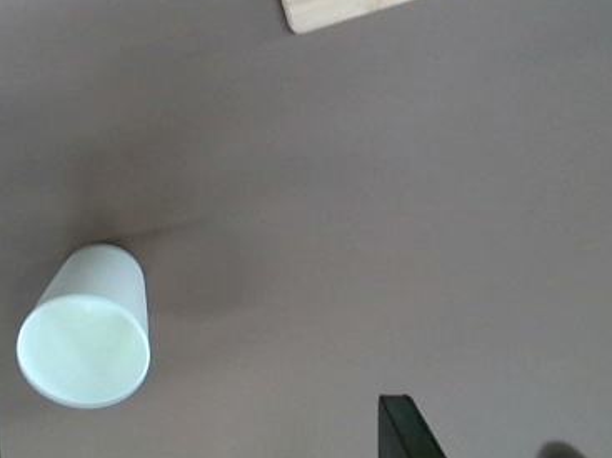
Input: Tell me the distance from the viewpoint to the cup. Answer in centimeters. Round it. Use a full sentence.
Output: The cup is at a depth of 40 centimetres.
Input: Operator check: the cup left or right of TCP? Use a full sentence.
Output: For alignment with the cup, the direction of travel is left.
